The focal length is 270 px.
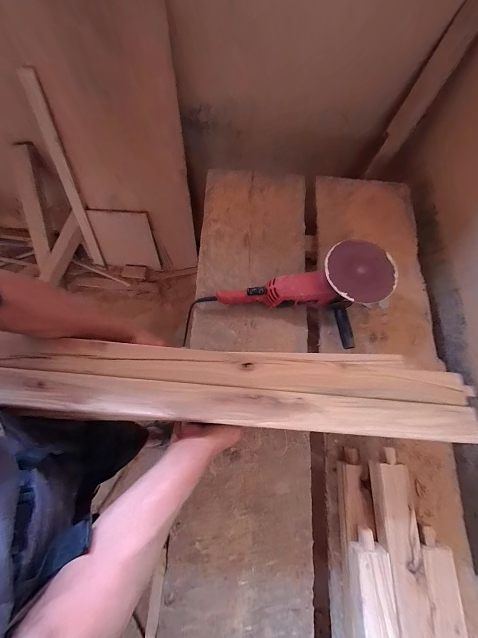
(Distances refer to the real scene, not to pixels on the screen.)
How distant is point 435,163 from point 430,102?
0.201 m

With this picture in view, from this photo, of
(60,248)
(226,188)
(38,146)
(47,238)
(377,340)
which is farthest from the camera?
(47,238)

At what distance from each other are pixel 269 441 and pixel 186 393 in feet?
1.028

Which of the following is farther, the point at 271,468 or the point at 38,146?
the point at 38,146

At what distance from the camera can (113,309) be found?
1.422 metres

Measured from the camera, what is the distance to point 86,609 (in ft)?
0.891

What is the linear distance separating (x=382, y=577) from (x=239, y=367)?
1.550 feet

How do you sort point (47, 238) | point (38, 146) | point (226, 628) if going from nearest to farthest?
point (226, 628), point (38, 146), point (47, 238)

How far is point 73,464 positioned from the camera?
49.3cm

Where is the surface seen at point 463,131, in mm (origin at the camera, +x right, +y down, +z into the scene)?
(776, -646, 926)

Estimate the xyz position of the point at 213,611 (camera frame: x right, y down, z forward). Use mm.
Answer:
(-53, 596, 545)

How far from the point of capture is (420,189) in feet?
3.476

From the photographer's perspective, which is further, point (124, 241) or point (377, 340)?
point (124, 241)

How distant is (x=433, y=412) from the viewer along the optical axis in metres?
0.460

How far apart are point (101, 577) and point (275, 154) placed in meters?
1.626

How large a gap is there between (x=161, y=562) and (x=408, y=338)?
2.668 ft

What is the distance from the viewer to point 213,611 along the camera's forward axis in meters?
0.545

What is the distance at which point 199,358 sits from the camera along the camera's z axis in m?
0.466

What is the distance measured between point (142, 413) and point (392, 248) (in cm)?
84.6

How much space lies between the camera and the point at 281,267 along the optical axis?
0.817 m

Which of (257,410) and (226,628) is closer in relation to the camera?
(257,410)

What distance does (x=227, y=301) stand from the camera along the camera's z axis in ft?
2.384

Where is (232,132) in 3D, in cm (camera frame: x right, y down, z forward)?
(-3.3, -87.5, 125.8)
